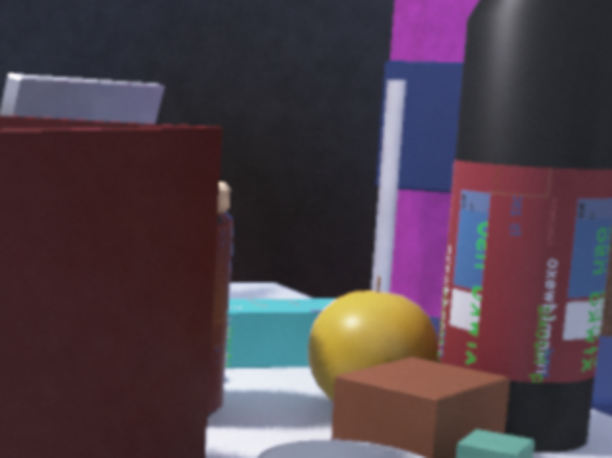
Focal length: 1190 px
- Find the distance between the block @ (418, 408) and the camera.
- 0.590 metres.
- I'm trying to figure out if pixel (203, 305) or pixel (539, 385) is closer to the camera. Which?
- Pixel (203, 305).
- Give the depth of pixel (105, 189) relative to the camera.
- 0.472 metres.
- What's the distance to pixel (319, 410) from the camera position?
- 0.721 metres.
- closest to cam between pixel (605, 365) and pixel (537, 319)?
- Pixel (537, 319).
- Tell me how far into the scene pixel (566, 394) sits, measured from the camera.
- 0.664 metres.
